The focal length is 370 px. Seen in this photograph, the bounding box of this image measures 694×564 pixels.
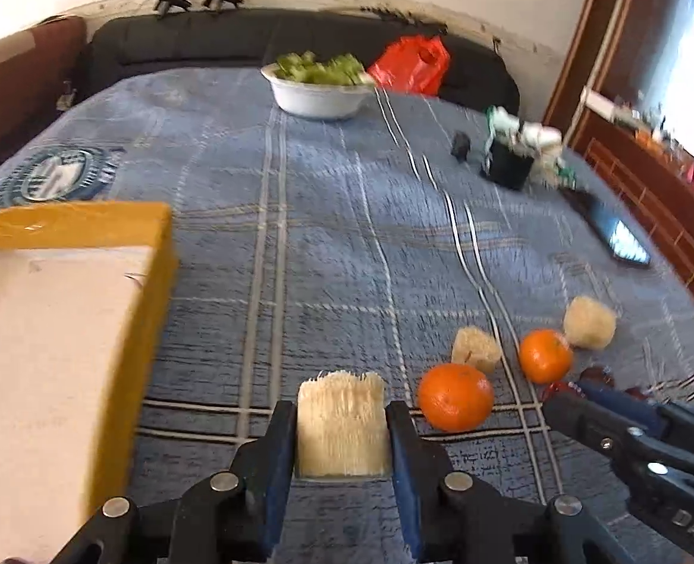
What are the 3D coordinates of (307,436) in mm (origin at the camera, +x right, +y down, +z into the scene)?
(-12, 45, 99)

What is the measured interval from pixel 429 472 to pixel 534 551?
0.110ft

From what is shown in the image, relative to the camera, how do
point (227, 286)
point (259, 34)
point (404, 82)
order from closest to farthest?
point (227, 286)
point (404, 82)
point (259, 34)

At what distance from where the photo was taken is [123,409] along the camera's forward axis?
0.407 ft

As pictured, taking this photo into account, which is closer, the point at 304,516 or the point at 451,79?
the point at 304,516

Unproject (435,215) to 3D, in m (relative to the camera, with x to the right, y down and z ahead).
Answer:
(0.073, -0.056, 0.297)

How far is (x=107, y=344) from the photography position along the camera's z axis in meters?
0.168

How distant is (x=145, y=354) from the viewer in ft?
0.510

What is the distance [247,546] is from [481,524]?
0.048m

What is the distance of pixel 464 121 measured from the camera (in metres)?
0.545

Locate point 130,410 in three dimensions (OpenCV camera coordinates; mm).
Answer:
(-94, 54, 132)

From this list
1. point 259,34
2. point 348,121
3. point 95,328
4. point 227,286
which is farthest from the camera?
point 259,34

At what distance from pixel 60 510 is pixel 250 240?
20.7cm

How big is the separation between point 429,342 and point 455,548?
0.161 metres

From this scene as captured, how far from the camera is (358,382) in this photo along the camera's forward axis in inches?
4.19

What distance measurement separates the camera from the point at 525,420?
0.605 feet

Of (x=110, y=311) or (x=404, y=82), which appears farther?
(x=404, y=82)

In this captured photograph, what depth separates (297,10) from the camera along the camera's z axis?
3.874ft

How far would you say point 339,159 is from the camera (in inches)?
12.74

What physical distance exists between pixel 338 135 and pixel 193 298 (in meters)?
0.277

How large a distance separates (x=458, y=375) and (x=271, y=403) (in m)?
0.092

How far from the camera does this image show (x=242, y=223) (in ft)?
0.853

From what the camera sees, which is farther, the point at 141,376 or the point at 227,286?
the point at 227,286
